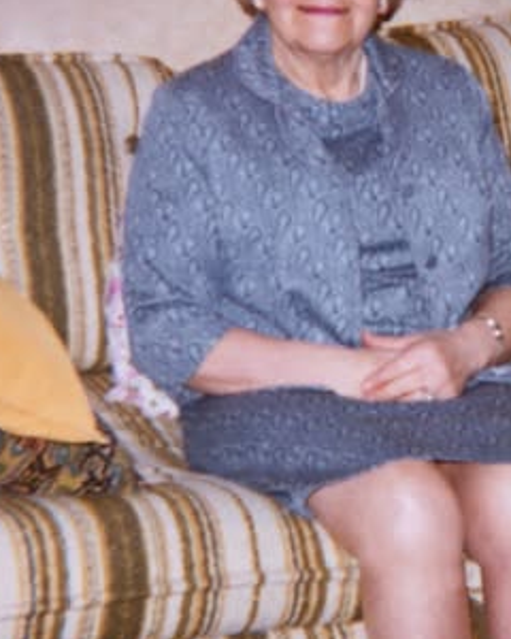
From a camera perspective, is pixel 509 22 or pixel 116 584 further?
pixel 509 22

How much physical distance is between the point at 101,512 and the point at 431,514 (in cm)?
36

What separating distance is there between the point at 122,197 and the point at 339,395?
59 cm

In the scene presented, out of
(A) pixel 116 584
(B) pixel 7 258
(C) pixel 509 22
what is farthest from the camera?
(C) pixel 509 22

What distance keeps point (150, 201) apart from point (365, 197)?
0.27m

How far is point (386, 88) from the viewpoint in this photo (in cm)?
199

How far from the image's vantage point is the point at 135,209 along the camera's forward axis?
1906 millimetres

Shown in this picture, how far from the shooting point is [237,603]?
1.69 meters

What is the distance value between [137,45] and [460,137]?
0.79m

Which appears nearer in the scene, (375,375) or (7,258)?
(375,375)

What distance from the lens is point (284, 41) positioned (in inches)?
77.4

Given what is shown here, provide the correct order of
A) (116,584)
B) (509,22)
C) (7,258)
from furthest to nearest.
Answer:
(509,22) → (7,258) → (116,584)

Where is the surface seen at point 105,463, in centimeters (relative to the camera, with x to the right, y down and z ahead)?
(-17, 17, 178)

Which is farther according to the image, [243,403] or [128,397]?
[128,397]

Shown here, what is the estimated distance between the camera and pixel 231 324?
74.7 inches

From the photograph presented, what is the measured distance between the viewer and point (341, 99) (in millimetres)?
1991

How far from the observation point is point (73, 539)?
5.34 ft

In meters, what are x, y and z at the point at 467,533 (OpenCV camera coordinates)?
(0.24, 0.24, 1.70)

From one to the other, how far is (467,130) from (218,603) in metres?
0.74

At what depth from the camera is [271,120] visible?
6.32ft

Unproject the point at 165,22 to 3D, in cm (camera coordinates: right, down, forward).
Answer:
(-16, -51, 262)

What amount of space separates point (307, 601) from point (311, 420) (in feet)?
0.66

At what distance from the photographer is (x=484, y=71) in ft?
8.21
